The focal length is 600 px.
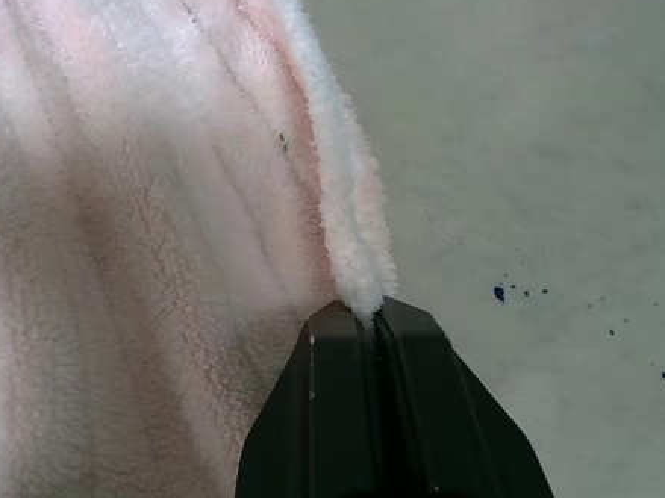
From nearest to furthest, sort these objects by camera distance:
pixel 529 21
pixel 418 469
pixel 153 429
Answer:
pixel 418 469
pixel 153 429
pixel 529 21

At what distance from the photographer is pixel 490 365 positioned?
112 millimetres

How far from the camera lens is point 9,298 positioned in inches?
3.50

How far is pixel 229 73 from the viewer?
10.8 centimetres

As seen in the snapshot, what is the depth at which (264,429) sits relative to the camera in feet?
0.221

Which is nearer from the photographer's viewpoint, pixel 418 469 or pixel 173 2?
pixel 418 469

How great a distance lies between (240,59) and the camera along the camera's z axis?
108mm

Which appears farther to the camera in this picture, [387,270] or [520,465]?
[387,270]

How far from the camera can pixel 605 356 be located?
0.115 m

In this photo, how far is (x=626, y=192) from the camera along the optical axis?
0.125 meters

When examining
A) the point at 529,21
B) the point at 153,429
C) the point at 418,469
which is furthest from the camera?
the point at 529,21

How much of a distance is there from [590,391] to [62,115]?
0.109m

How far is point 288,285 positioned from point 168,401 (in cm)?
2.6

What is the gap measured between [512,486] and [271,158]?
65mm

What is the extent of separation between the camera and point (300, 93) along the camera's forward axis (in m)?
0.106

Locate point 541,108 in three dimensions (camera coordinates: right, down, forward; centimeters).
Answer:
(4.4, -2.9, 12.8)

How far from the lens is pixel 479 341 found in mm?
113

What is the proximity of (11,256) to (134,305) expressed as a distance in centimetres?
2.1

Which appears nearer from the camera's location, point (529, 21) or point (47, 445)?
point (47, 445)

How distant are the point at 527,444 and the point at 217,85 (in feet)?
0.256

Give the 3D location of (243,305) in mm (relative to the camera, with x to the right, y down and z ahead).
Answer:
(-14, 9, 95)

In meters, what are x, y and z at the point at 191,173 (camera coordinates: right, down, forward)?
(-0.025, -0.013, 0.104)
